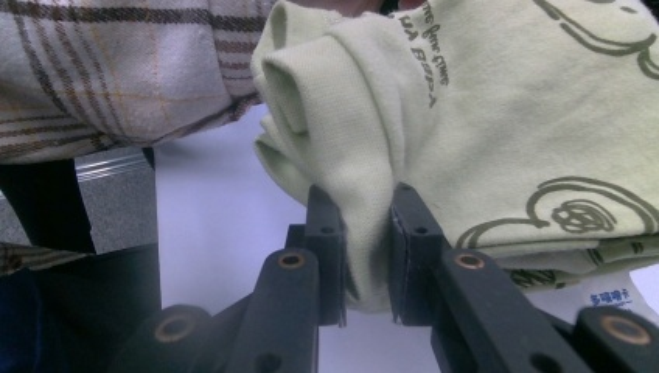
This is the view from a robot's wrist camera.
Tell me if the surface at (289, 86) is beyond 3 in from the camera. yes
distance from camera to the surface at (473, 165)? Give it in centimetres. Measured from the camera, the surface at (473, 165) is 12.1 cm away.
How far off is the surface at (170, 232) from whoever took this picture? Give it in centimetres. From the lens, the surface at (170, 232) is about 22.6 cm away.
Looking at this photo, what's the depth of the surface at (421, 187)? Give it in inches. From the lens, the surface at (421, 187) is about 4.7 in away.
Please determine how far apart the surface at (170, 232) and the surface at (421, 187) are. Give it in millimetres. The surface at (170, 232) and the surface at (421, 187) sit about 179 mm from each other.
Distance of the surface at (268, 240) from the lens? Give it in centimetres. The surface at (268, 240) is at a depth of 22.4 cm.
